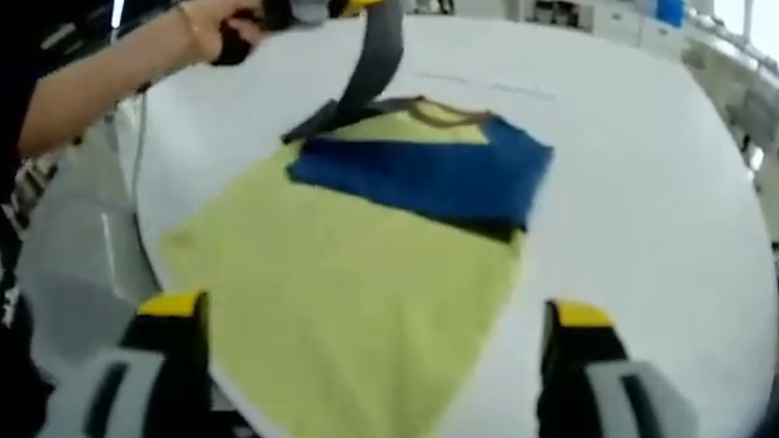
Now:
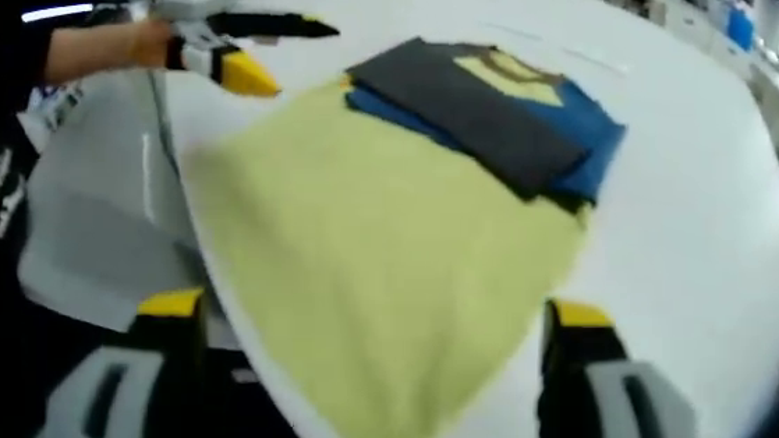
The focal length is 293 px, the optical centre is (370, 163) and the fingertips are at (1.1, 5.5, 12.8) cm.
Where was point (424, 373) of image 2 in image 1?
[391, 399]
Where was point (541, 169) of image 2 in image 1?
[471, 206]
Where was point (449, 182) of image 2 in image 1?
[387, 234]
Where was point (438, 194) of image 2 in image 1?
[378, 247]
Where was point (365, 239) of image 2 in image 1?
[319, 295]
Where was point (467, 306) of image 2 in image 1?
[419, 340]
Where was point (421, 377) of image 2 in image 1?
[389, 402]
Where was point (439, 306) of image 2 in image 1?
[394, 341]
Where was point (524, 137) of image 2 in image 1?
[453, 179]
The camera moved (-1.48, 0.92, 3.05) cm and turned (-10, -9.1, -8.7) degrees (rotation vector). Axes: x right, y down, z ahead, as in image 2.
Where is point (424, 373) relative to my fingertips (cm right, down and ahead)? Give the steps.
Same point in image 1: (391, 399)
Lens distortion: too large to triangulate
Depth ≈ 14.0 cm
Right of the camera ≈ 3.2 cm
Down from the camera ≈ 12.5 cm
From the fingertips = (right, down, depth) − fingertips = (3.2, 12.5, 14.0) − (1.1, 5.5, 12.8) = (2.1, 7.0, 1.2) cm
Between the fingers? no
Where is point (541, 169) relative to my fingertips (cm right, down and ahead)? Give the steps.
Same point in image 1: (471, 206)
Lens distortion: too large to triangulate
Depth ≈ 22.3 cm
Right of the camera ≈ 14.7 cm
Down from the camera ≈ 0.5 cm
From the fingertips = (right, down, depth) − fingertips = (14.7, 0.5, 22.3) − (1.1, 5.5, 12.8) = (13.6, -5.0, 9.5) cm
Between the fingers? no
